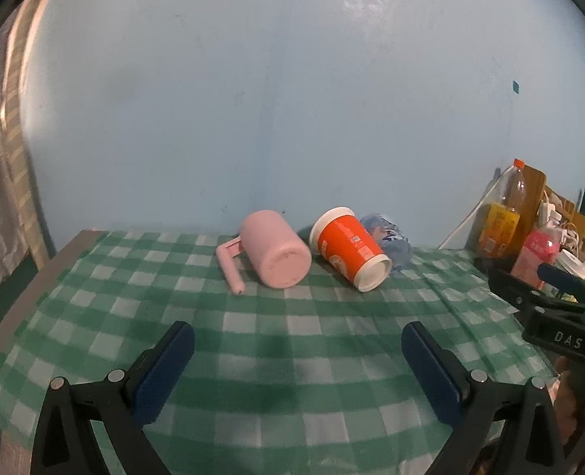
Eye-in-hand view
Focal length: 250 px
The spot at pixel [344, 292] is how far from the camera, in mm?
333mm from the camera.

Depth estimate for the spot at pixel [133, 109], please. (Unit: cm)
That's 31.1cm.

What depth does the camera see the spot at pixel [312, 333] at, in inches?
Close to 10.1in.

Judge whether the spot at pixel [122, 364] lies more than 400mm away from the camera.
No.

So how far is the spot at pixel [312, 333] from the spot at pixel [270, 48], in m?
0.410m

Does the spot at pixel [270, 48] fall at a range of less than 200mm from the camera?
No.

